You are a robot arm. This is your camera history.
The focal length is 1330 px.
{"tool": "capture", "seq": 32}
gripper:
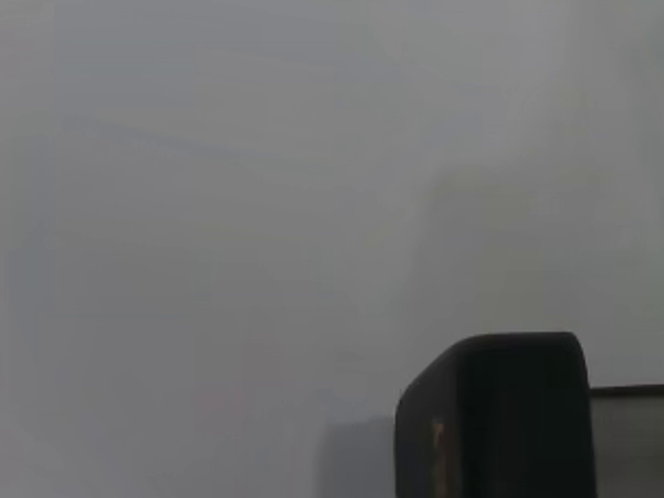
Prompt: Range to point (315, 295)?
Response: approximately 27.9 cm

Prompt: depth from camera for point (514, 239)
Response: approximately 27.6 cm

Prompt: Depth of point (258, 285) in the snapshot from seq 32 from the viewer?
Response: approximately 28.1 cm

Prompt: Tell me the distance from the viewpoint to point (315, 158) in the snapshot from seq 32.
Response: approximately 28.7 cm

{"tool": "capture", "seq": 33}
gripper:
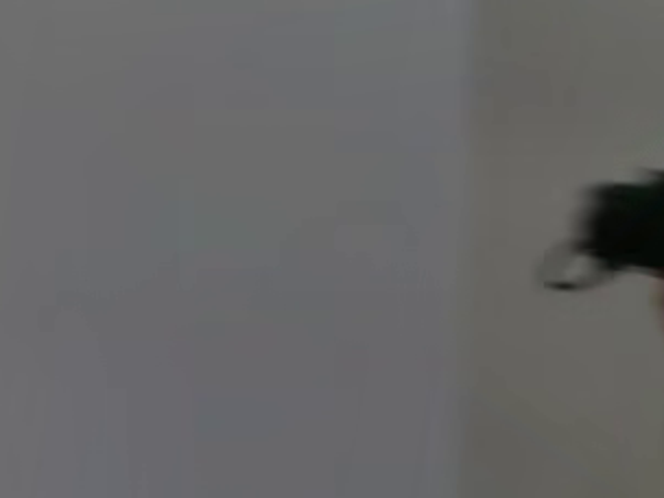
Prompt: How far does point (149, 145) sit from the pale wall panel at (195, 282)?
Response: approximately 11.5 cm

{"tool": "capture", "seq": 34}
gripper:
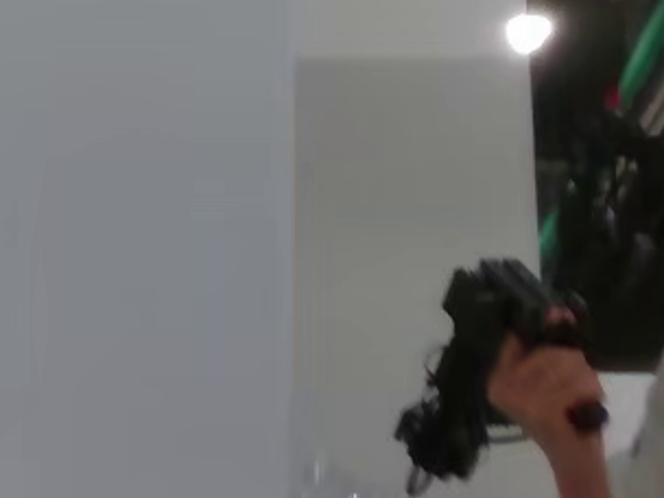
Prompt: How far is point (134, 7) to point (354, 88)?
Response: approximately 105.7 cm

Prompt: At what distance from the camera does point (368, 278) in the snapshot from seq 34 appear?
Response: approximately 196.5 cm

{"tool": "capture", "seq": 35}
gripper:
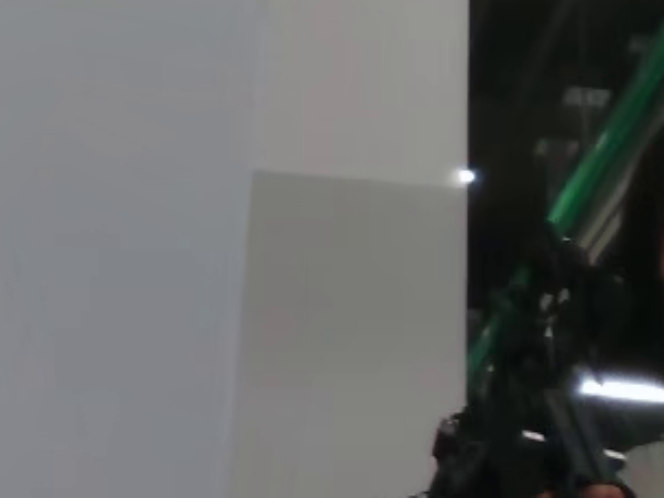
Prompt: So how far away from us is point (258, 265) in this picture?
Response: approximately 198.8 cm

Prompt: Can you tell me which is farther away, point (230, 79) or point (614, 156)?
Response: point (614, 156)

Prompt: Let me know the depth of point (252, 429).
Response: approximately 188.7 cm

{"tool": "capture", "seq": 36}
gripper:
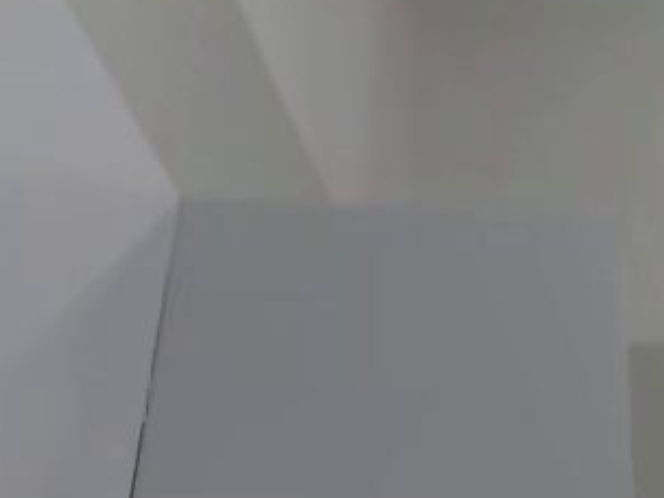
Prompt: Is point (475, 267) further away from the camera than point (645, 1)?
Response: no

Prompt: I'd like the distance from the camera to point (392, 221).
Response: approximately 118.5 cm

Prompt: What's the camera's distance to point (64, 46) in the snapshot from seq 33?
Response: approximately 101.8 cm

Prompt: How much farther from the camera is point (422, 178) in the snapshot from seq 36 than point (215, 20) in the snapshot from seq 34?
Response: 134.3 cm

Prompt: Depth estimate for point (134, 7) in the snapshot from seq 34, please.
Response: approximately 102.0 cm

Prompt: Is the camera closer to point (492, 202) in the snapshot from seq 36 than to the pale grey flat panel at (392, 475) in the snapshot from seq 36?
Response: no

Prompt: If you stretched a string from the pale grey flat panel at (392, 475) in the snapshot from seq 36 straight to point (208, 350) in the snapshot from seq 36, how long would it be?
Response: approximately 19.2 cm

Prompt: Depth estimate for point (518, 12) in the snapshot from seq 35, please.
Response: approximately 465.0 cm

